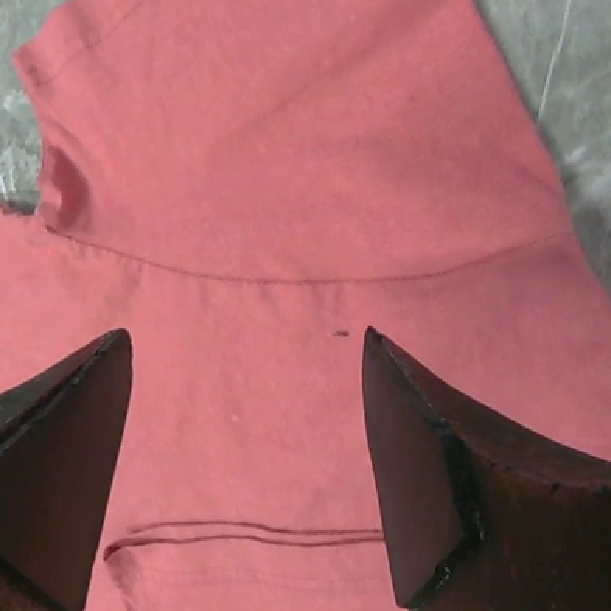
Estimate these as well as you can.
* **the cloth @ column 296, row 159 left-right relation to gripper:** Right.
* **the cloth depth along approach from fingertips:** 9.2 cm.
